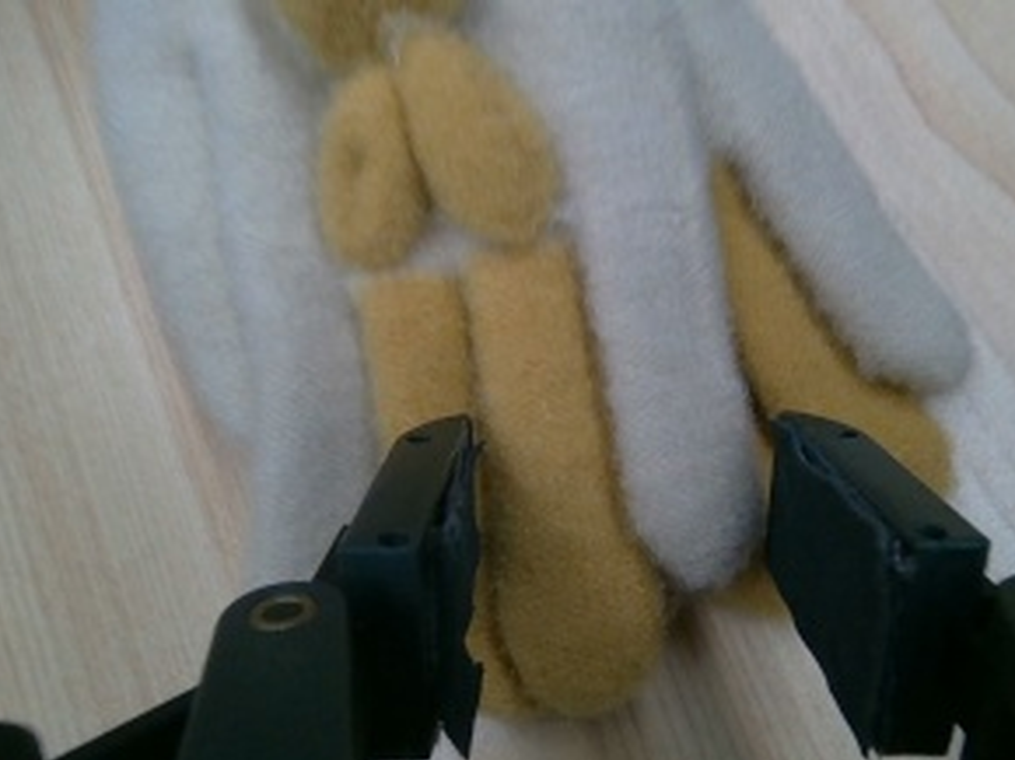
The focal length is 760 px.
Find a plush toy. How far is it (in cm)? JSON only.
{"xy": [505, 211], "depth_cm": 10.8}
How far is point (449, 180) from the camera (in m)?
0.111
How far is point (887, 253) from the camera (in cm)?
11.7
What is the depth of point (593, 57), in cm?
11.8
